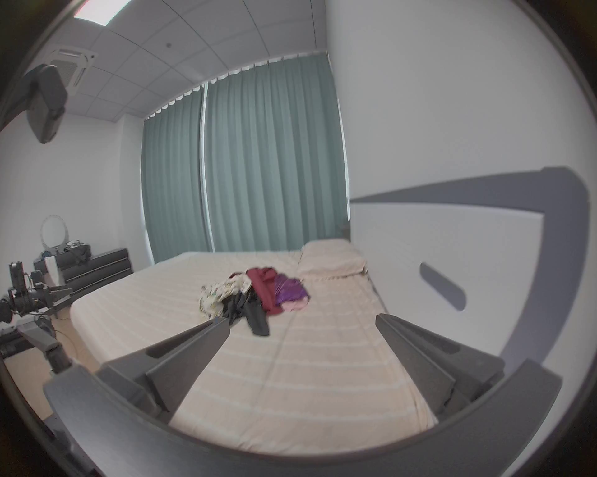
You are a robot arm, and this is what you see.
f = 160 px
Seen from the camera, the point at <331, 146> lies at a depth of 160.9 cm.
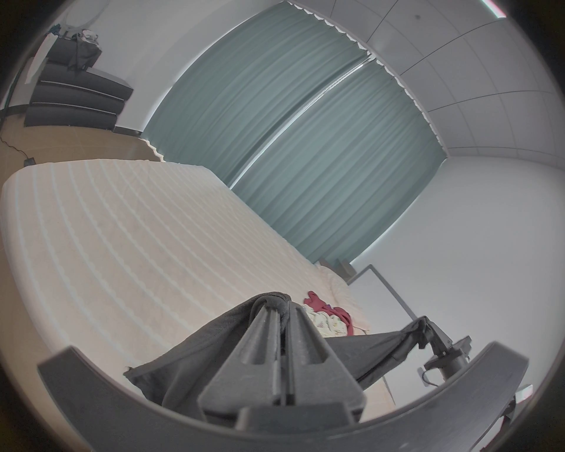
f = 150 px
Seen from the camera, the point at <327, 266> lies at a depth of 185.8 cm.
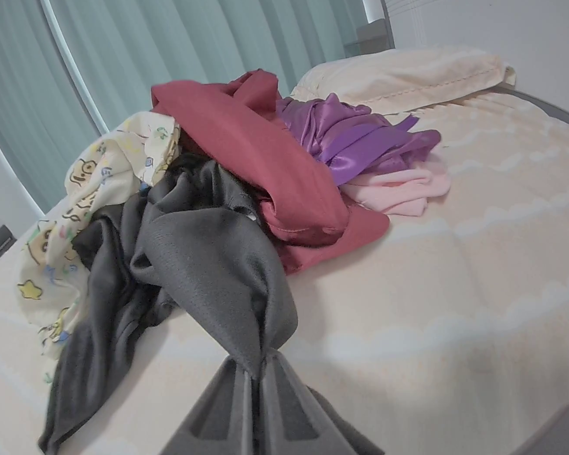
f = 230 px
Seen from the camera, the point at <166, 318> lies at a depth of 15.0 cm.
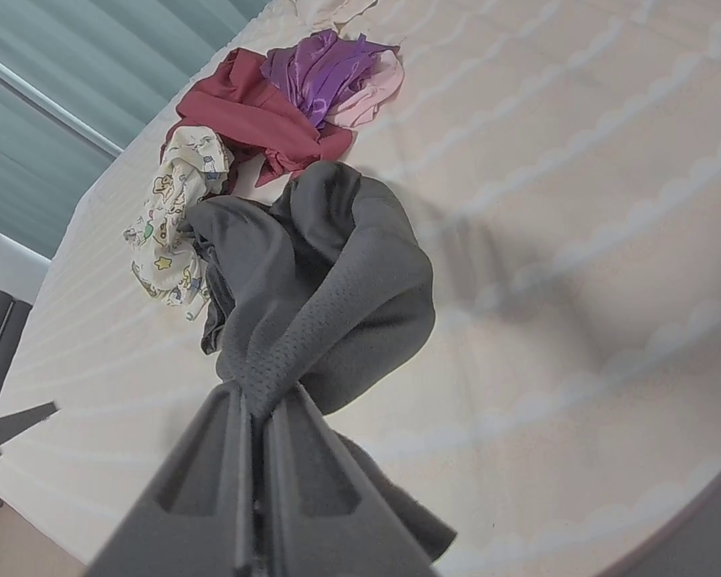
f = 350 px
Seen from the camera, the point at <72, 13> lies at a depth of 82.9 cm.
